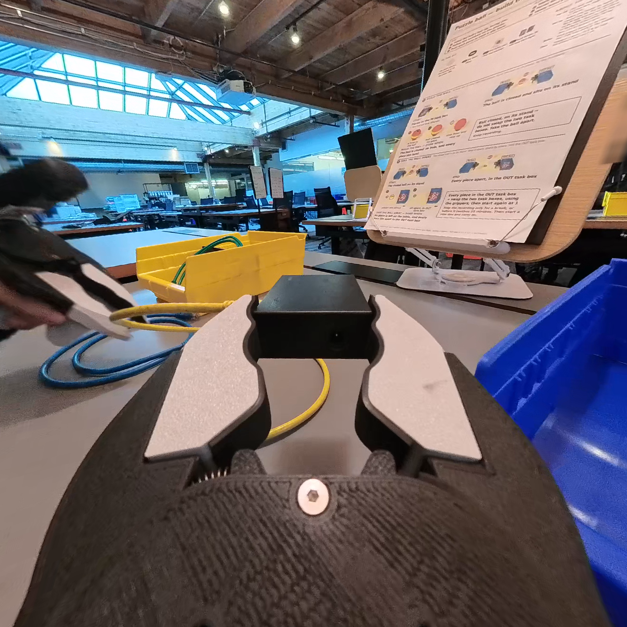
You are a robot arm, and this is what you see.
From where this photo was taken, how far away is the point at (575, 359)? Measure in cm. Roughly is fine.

Its depth is about 23 cm.

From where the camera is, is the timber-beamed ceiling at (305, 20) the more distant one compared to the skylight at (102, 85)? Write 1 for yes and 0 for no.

0

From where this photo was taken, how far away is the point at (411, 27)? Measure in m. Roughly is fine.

Approximately 4.35 m.

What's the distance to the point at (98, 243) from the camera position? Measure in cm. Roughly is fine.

It's roughly 111 cm from the lens.

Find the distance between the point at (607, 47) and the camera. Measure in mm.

It's roughly 330 mm from the lens.

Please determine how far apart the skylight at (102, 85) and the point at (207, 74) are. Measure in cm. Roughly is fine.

approx 210 cm

